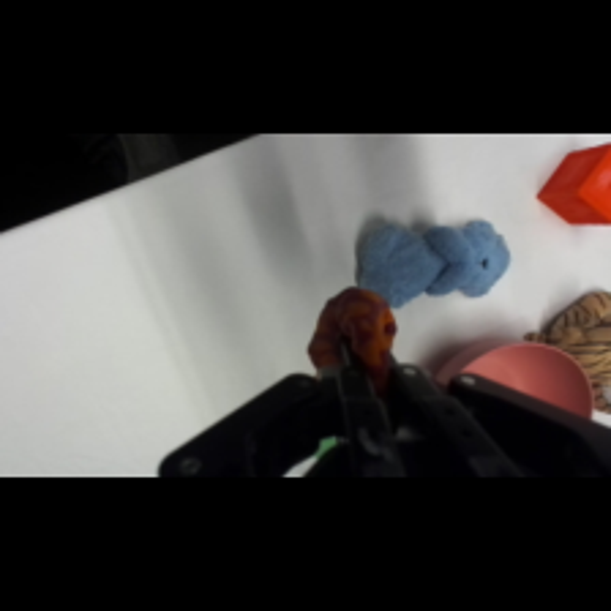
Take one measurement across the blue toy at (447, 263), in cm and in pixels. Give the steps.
Physical span ≈ 14.5 cm
Edge pixels: (360, 266), (508, 262)
Apparent span = √((508 − 360)² + (266 − 262)²) = 148 px
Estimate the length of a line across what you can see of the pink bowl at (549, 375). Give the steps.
Physical span ≈ 13.9 cm
Edge pixels: (459, 356), (589, 387)
Apparent span = √((589 − 459)² + (387 − 356)²) = 134 px
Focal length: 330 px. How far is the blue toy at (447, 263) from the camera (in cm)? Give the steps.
Depth = focal length × physical span ÷ apparent span = 330 × 14.5 ÷ 148 = 32.3 cm
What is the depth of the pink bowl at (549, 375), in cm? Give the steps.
Depth = focal length × physical span ÷ apparent span = 330 × 13.9 ÷ 134 = 34.2 cm
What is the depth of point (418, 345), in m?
0.39
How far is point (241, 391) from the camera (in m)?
0.39
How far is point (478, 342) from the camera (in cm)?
38.5
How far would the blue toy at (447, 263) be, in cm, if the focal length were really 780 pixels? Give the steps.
Depth = focal length × physical span ÷ apparent span = 780 × 14.5 ÷ 148 = 76.4 cm
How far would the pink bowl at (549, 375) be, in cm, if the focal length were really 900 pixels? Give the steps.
Depth = focal length × physical span ÷ apparent span = 900 × 13.9 ÷ 134 = 93.4 cm
